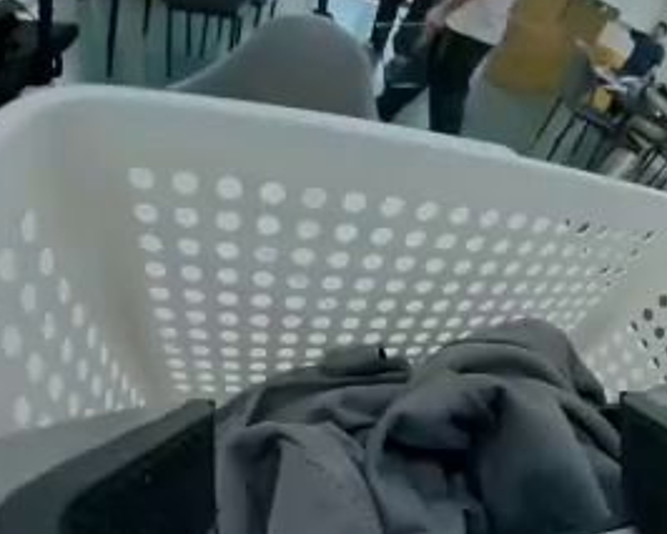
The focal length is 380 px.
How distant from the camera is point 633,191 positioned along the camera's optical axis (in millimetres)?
164

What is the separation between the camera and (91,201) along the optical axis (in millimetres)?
145

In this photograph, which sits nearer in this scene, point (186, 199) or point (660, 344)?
point (186, 199)

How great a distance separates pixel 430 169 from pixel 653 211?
15.6 centimetres

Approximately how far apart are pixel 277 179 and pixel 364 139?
1.49 inches

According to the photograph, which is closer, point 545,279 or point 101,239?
point 101,239

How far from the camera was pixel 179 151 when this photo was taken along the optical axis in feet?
0.449

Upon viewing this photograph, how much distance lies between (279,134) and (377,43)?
328.5 centimetres

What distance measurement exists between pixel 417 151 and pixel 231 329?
139 millimetres

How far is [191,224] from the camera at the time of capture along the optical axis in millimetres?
161

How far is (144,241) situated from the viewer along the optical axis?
165 mm

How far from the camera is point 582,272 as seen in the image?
0.208 meters

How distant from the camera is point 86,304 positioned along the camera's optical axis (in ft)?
0.529

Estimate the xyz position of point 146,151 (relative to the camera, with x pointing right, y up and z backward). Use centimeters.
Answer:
(-7.1, 4.1, -13.6)

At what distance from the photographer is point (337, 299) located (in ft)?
0.661

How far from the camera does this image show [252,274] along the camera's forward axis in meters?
0.184

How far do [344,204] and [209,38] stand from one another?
2.808m

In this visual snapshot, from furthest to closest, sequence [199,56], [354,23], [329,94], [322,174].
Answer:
1. [354,23]
2. [199,56]
3. [329,94]
4. [322,174]

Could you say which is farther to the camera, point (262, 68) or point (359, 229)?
point (262, 68)

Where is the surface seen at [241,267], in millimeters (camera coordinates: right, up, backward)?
(-42, 0, -180)

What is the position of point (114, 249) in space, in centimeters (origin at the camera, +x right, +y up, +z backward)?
(-9.7, 0.6, -16.4)

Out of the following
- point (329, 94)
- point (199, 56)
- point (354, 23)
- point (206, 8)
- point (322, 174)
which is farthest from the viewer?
point (354, 23)

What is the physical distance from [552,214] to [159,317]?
0.211 meters
